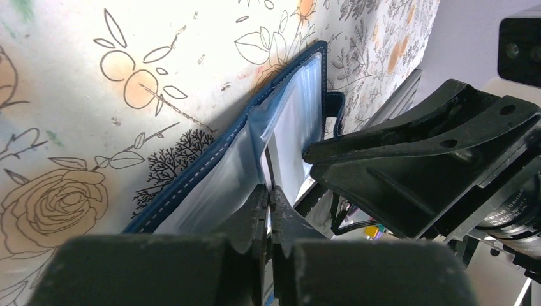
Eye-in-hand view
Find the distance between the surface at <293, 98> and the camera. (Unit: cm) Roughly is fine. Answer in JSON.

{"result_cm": 15}

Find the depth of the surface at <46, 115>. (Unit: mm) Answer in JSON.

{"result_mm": 69}

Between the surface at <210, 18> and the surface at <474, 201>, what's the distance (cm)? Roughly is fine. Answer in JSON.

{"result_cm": 18}

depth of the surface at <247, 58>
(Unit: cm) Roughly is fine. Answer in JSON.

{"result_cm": 12}

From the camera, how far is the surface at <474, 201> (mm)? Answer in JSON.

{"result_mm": 164}

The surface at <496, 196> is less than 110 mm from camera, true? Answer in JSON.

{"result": false}

